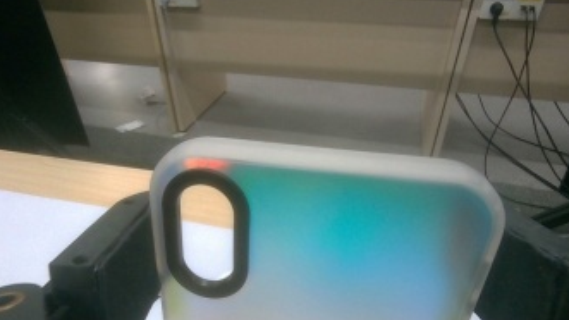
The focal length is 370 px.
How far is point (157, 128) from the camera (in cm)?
188.3
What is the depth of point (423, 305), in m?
0.079
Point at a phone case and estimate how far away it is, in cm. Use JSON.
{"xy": [339, 308], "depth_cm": 8.1}
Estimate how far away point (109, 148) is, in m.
1.742
